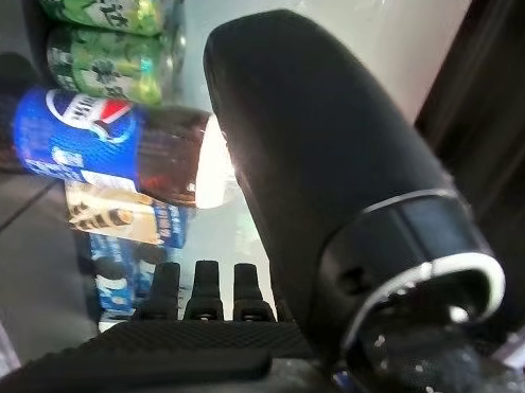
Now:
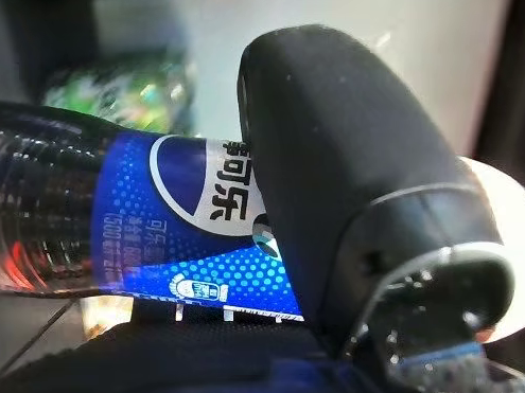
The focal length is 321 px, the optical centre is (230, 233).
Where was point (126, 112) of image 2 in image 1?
hidden
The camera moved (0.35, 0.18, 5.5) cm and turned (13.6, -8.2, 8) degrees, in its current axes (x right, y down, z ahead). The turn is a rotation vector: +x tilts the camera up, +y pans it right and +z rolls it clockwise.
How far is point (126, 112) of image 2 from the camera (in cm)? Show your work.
In image 1: hidden, so can't triangulate
Depth by eye ≈ 26.0 cm
